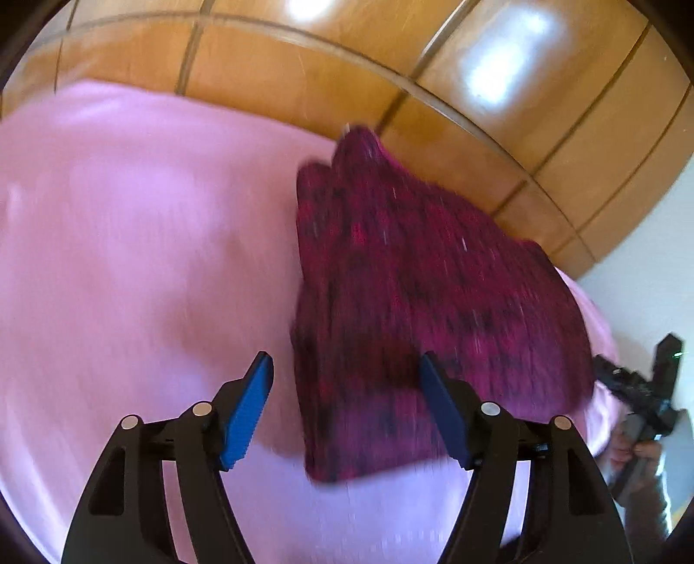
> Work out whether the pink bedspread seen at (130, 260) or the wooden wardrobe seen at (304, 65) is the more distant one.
The wooden wardrobe.
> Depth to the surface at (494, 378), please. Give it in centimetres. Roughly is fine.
Approximately 12 cm.
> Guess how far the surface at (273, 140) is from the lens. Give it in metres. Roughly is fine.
Approximately 0.28 m.
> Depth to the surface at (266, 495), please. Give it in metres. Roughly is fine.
Approximately 0.09 m.
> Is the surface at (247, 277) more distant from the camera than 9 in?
No.
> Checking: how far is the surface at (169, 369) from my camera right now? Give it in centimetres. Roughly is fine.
Approximately 10 cm.
